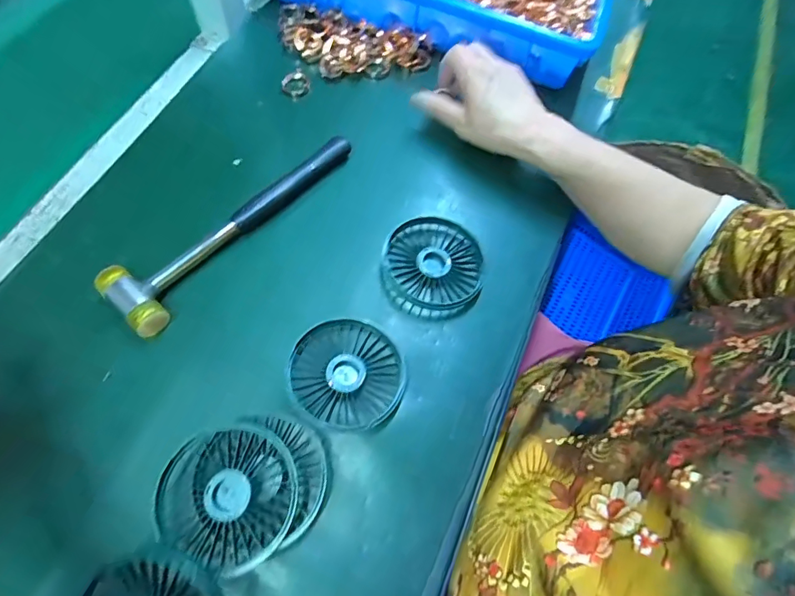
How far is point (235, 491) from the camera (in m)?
0.284
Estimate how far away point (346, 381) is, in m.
0.339
